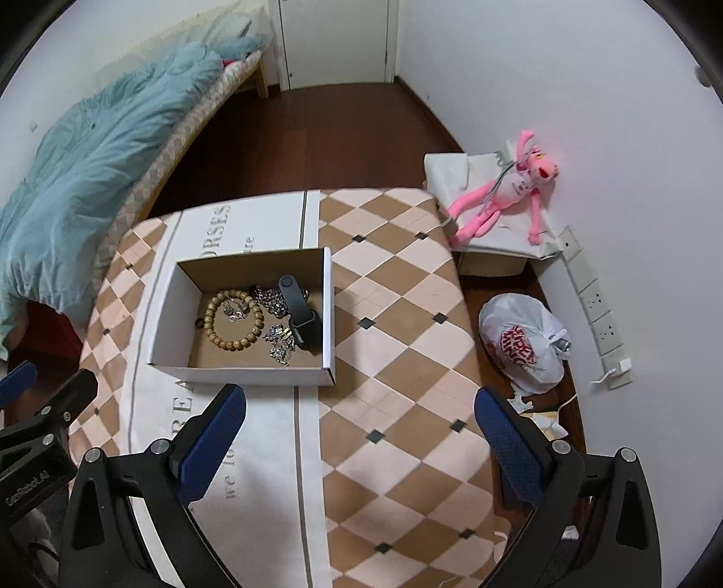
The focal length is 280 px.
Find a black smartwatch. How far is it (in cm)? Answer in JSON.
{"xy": [298, 312], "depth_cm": 25.3}
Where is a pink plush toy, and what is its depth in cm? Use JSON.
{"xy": [511, 195], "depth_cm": 66.5}
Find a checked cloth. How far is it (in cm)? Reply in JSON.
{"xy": [398, 317], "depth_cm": 30.5}
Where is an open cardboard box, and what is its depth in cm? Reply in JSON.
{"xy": [244, 374], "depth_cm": 22.4}
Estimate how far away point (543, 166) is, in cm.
53.8
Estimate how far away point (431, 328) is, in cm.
29.9
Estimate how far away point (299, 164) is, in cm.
115.0
